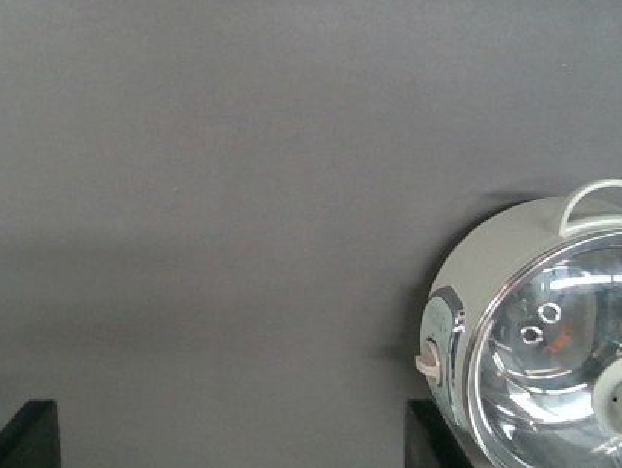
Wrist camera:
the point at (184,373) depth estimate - 60.7cm.
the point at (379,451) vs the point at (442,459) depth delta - 52.2cm.
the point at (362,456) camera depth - 64.5cm.
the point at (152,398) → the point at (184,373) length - 4.4cm.
